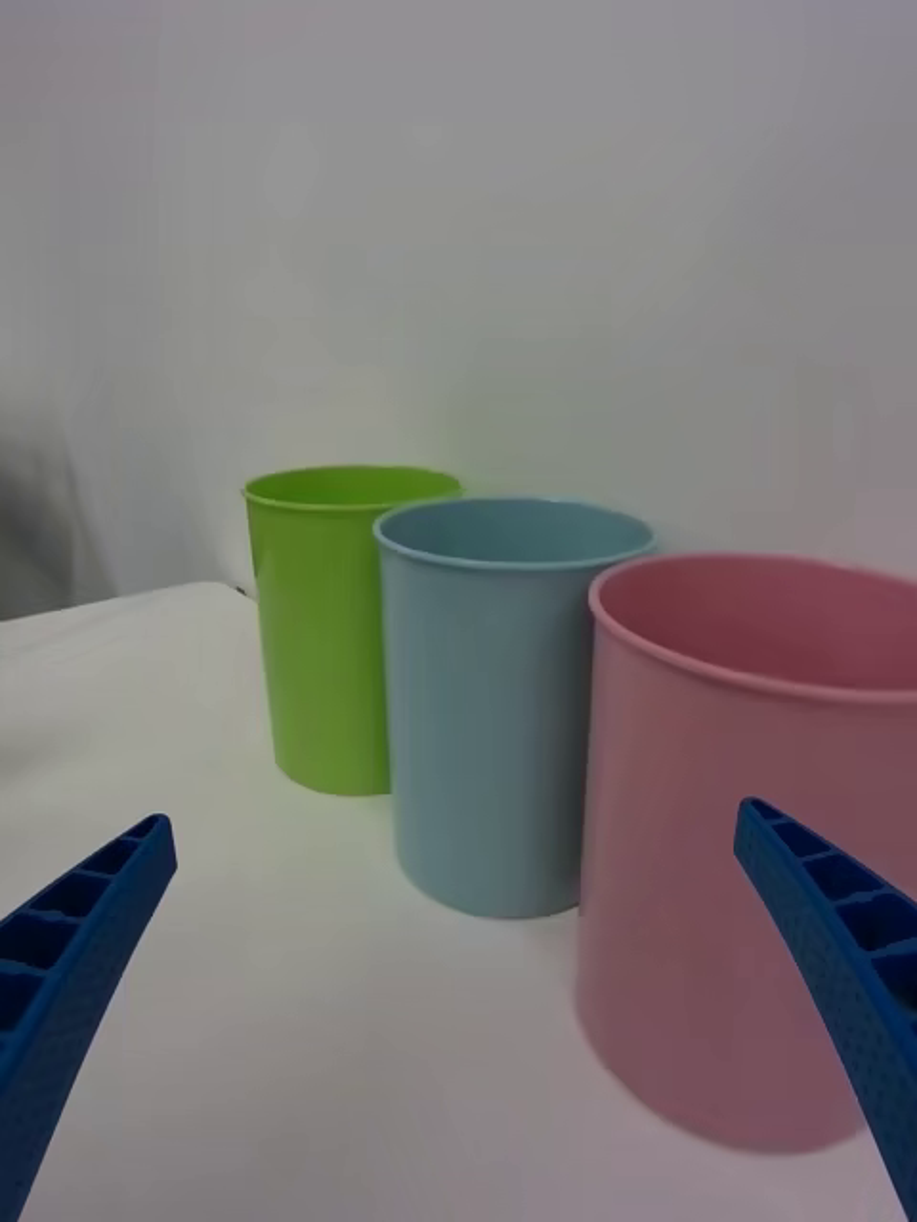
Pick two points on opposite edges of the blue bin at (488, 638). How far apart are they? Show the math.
Physical span ≈ 26.2 cm
Opposite edges: (513, 499), (513, 917)
Span in pixels = 917 − 499 = 418 px
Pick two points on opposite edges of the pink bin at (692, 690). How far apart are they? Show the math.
Physical span ≈ 26.7 cm
Opposite edges: (739, 1147), (759, 555)
Span in pixels = √((759 − 739)² + (1147 − 555)²) = 592 px
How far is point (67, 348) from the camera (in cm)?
140.6
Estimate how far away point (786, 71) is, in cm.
36.4
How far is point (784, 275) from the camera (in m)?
0.39
